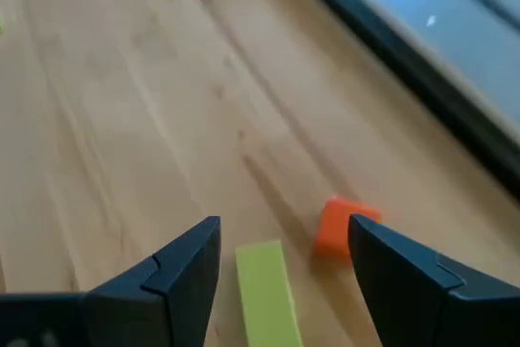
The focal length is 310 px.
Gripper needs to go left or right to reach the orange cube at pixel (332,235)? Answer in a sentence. Compared with the jaws, the orange cube at pixel (332,235) is off to the right.
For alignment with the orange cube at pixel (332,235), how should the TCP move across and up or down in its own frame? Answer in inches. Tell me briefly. You'd move 1.2 in to the right and 1.5 in down.
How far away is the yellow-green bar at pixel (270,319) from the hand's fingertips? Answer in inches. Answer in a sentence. The Euclidean distance from the gripper fingertips to the yellow-green bar at pixel (270,319) is 3.6 in.
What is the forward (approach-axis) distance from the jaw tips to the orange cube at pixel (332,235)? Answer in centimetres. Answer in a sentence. For the fingertips to be even with the orange cube at pixel (332,235), the arm must advance 5.8 cm.
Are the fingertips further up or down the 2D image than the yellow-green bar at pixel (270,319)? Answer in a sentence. In the 2D image, the fingertips appear further up.
